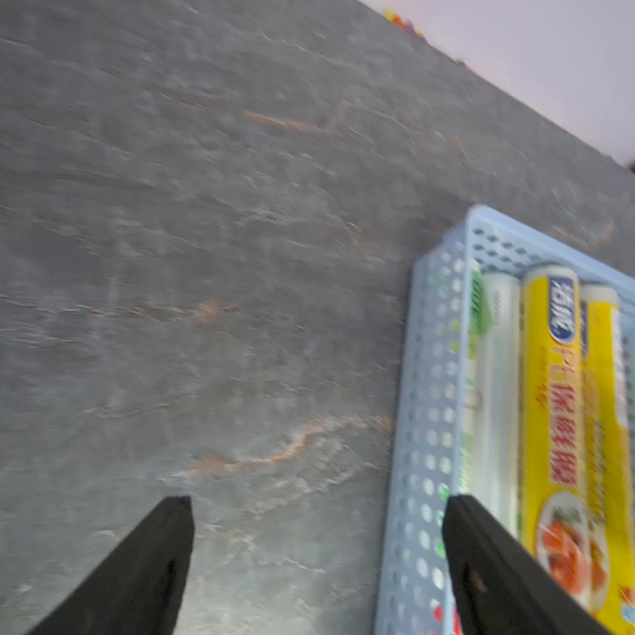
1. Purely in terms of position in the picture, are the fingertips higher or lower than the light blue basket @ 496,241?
lower
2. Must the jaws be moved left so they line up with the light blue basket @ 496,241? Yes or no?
no
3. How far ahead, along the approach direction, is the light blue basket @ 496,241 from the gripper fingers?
219 mm
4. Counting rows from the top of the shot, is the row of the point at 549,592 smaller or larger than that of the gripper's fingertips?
larger
